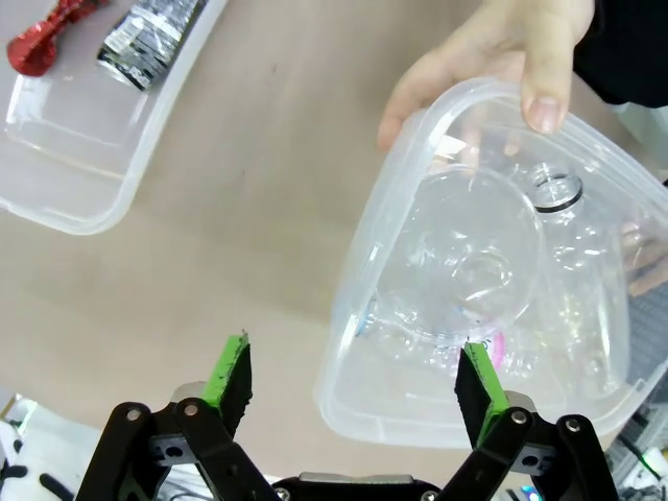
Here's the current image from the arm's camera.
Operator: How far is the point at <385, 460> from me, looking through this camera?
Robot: Estimated at 44.6 centimeters.
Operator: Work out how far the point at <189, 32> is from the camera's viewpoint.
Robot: 26.5 centimeters, roughly.
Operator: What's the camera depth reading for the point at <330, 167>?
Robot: It's 32.4 centimeters away.
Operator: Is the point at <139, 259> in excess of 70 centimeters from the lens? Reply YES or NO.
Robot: NO
